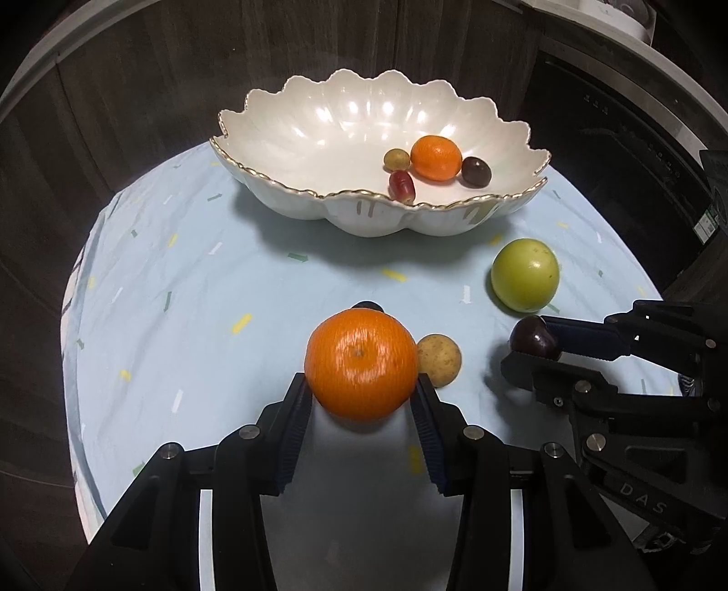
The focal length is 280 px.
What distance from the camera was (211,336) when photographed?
0.151 metres

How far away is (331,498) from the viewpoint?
11.3cm

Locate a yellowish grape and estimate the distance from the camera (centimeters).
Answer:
(397, 158), 21.4 centimeters

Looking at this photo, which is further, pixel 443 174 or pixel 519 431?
pixel 443 174

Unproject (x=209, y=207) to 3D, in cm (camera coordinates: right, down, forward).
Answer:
(-13.4, -9.1, 21.1)

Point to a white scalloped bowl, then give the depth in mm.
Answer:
(319,137), 259 mm

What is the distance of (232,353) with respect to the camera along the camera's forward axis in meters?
0.147

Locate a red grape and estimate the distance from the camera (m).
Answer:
(401, 185), 0.198 m

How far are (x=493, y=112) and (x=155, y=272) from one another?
359 mm

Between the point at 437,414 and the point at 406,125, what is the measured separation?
0.314 meters

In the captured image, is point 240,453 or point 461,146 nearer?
point 240,453

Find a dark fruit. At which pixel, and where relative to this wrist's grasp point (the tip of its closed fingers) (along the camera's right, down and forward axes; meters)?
[476, 172], offset (0.102, -0.156, 0.080)

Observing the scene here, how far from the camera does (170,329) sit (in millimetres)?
151

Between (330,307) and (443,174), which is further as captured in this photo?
(443,174)

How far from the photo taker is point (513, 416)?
134mm

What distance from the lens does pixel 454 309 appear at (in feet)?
0.555

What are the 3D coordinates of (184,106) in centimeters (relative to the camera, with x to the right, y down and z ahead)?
(-29.0, -33.5, 30.0)

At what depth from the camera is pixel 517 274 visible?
148 mm

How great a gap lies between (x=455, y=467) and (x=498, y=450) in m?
0.013

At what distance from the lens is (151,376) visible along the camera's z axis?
134 mm

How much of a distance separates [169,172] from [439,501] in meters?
0.395
